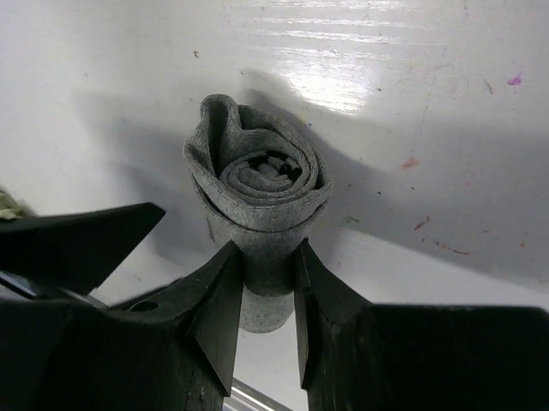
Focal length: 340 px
Is the surface at (449,52) more distant from the camera than 5cm? True or false? -> true
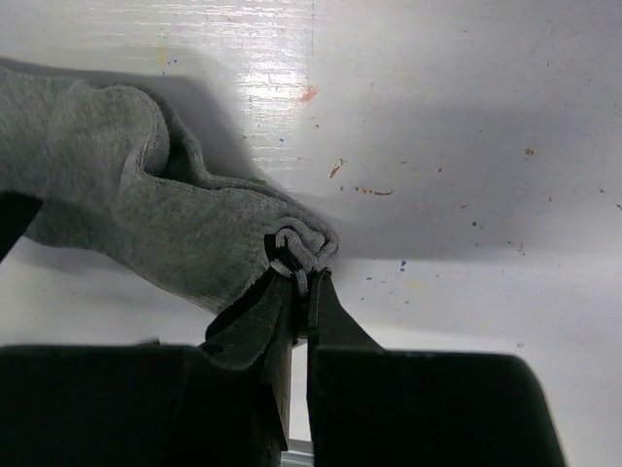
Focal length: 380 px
Is the surface at (554,29) more distant from the camera than 4.3cm? True or false? -> true
